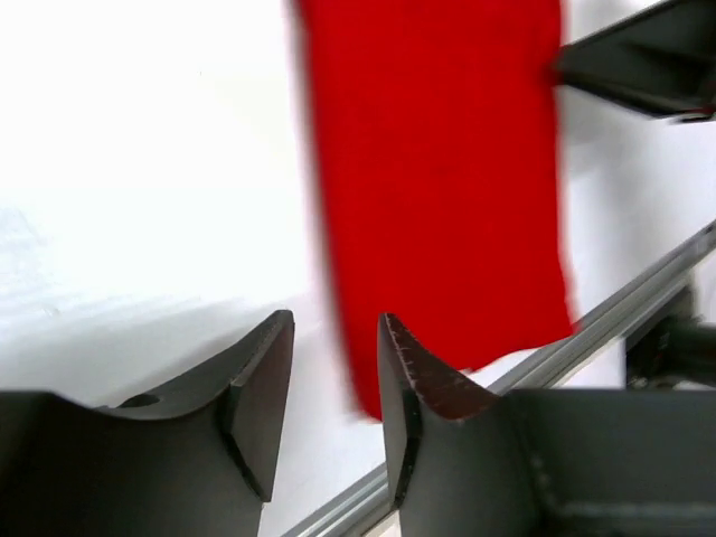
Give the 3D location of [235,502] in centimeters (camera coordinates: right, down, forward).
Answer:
(-2.0, 4.0, 7.6)

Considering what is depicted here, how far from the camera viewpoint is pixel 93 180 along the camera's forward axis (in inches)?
5.58

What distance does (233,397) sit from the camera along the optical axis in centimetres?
7.8

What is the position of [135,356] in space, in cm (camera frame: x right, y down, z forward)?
(-7.6, 3.0, 15.5)

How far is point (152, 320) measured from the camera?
0.516ft

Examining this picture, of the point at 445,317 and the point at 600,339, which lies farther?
the point at 600,339

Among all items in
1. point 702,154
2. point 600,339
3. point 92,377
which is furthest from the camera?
point 702,154

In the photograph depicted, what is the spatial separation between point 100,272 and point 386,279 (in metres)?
0.12

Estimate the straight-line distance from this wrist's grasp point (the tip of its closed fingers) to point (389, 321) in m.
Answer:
0.02

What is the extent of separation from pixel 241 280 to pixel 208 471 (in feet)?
0.39

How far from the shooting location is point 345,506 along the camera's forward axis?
0.22m

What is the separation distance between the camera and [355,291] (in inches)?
8.12

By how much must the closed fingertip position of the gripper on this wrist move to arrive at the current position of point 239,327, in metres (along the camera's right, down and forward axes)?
(-0.039, 0.005, 0.028)

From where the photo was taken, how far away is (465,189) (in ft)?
0.78

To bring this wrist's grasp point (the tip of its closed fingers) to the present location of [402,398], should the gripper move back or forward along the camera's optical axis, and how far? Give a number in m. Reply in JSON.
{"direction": "back", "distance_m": 0.071}

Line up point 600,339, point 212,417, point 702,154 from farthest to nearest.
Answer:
point 702,154 > point 600,339 > point 212,417

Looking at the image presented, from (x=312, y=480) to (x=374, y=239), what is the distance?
0.12m

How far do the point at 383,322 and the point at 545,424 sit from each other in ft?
0.33

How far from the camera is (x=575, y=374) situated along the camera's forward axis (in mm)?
348

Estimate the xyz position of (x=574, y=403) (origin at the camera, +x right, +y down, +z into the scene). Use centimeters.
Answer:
(1.8, 1.0, 3.4)

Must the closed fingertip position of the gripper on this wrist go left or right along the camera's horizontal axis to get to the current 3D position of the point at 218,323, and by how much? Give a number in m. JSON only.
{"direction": "left", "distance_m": 0.046}

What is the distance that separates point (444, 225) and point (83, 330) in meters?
0.17

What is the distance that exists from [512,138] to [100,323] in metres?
0.23

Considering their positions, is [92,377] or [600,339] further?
[600,339]

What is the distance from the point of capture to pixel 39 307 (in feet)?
0.45

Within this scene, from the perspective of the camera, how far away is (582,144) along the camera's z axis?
0.32m

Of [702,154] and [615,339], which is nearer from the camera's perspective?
[615,339]
